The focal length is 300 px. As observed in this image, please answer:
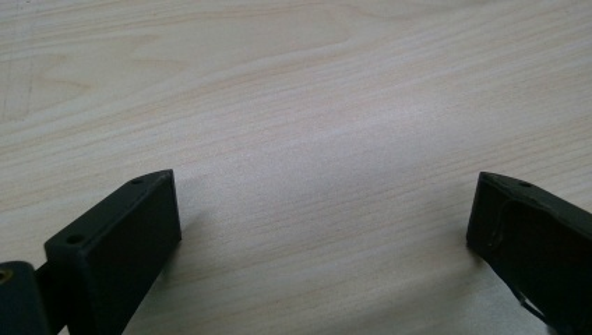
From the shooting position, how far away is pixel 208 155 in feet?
0.37

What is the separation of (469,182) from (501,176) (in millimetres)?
27

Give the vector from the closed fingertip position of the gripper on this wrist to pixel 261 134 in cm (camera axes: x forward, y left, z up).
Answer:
(0.3, 2.3, 2.0)

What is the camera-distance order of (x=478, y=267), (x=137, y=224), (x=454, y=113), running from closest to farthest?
(x=137, y=224), (x=478, y=267), (x=454, y=113)

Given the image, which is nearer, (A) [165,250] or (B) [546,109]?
(A) [165,250]

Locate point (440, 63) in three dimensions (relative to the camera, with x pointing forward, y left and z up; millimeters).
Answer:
(131, -63, 46)

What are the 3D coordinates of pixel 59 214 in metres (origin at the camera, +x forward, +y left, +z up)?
(0.103, 0.081, -0.016)

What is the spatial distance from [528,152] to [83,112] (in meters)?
0.17

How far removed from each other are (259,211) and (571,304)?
0.08 m

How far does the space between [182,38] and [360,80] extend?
0.276 feet

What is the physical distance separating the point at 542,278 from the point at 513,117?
76mm

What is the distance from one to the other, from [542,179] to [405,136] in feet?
0.16

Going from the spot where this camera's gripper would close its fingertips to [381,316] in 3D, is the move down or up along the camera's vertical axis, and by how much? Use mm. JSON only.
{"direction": "down", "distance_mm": 37}

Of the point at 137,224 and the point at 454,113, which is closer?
the point at 137,224

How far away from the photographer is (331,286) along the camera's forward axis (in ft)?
0.31

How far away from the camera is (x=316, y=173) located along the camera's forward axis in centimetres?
10.9

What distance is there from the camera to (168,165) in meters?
0.11

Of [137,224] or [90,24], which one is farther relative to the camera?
[90,24]

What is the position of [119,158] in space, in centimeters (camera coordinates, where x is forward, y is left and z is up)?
(11.2, 6.6, 0.3)

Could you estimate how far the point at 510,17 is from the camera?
14.4 cm

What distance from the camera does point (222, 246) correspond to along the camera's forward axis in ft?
0.32

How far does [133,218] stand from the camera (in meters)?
0.07

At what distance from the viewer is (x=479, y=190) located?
0.08m

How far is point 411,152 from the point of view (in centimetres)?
11.3

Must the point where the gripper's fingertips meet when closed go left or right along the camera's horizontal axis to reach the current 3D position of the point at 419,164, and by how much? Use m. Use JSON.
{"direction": "right", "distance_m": 0.036}

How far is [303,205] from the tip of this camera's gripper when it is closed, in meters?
0.01

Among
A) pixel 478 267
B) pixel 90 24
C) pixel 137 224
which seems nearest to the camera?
pixel 137 224
